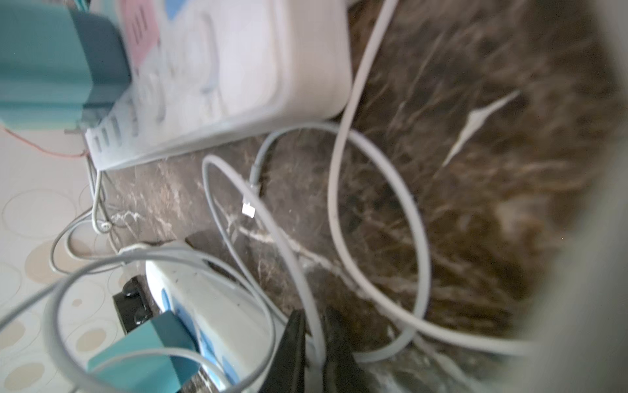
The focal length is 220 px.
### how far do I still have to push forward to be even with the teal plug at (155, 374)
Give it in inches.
Approx. 0.5 in.

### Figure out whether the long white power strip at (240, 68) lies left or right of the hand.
Left.

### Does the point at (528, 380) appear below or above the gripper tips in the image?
Below.

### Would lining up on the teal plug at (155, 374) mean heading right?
No.

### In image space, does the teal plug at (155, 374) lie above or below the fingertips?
Below.

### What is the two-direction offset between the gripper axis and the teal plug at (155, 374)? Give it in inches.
4.0 in left; 2.7 in down.

